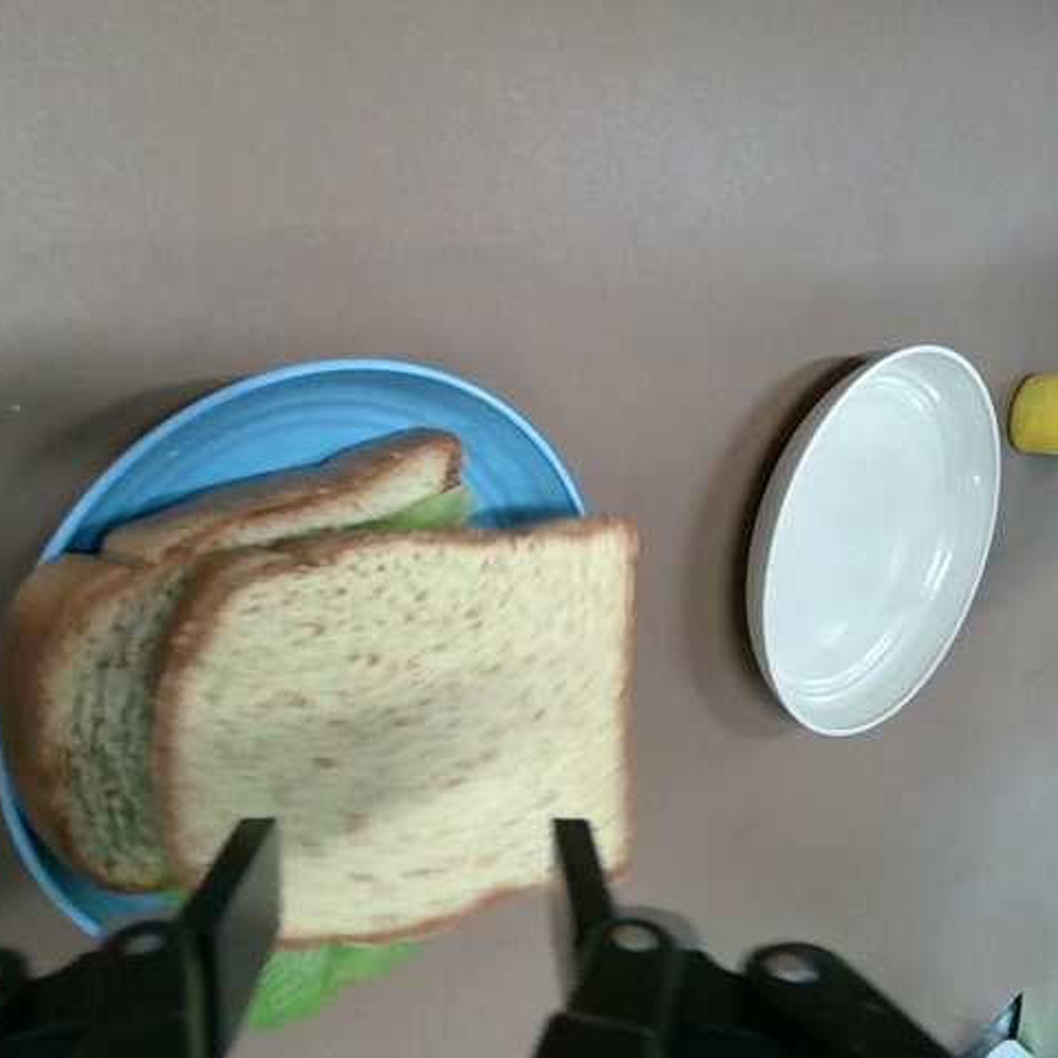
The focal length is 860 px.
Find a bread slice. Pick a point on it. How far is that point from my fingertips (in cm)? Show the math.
Where the fingertips would meet: at (414, 861), depth ≈ 16.4 cm
Bread slice: at (408, 695), depth ≈ 22.6 cm
Ahead = object depth - fingertip depth = 22.6 - 16.4 = 6.2 cm
Right of the fingertips ≈ -0.5 cm
Down from the fingertips ≈ -2.1 cm
Distance = sqrt(ahead^2 + right^2 + down^2) = sqrt(6.2^2 + (-0.5)^2 + (-2.1)^2) = 6.6 cm
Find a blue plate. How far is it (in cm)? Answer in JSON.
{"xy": [292, 417], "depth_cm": 24.8}
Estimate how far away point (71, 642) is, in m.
0.195
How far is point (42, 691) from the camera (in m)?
0.194
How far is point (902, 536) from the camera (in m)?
0.465
